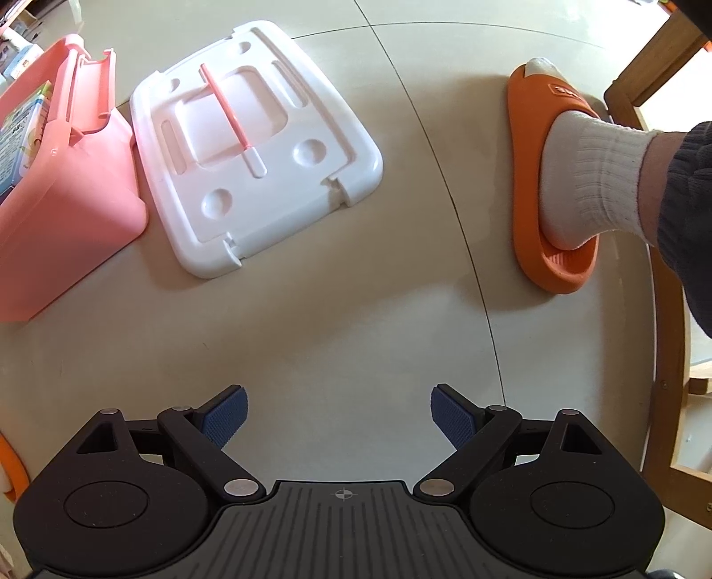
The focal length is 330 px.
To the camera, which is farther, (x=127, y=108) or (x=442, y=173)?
(x=127, y=108)

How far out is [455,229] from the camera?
0.260 meters

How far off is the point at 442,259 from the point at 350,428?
0.501ft

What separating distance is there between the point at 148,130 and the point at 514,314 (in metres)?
0.388

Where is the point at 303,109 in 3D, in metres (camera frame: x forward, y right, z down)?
(0.256, -0.031, -0.179)

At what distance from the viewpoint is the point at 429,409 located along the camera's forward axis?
250 mm

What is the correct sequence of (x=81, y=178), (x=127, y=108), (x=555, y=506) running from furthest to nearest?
(x=127, y=108) → (x=81, y=178) → (x=555, y=506)

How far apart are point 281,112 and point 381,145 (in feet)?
0.312

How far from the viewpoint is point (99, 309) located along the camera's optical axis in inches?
10.60

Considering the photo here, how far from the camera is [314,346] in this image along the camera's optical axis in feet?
0.845

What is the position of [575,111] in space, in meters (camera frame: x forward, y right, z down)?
(0.180, 0.189, -0.160)

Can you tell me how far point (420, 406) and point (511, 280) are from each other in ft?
0.427

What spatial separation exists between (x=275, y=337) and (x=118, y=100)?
0.373m

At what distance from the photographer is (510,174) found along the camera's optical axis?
0.262 meters

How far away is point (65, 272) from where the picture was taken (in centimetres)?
23.7

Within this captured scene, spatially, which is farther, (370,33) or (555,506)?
(370,33)

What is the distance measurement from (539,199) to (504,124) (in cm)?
10.3

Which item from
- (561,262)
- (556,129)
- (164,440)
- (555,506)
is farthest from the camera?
(561,262)

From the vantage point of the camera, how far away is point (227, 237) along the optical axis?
248mm

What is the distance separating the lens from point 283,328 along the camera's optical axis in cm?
26.0

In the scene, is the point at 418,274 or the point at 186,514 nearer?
the point at 186,514

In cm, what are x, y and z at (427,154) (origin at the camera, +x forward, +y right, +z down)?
(26.6, 7.9, -14.0)

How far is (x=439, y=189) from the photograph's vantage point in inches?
10.37
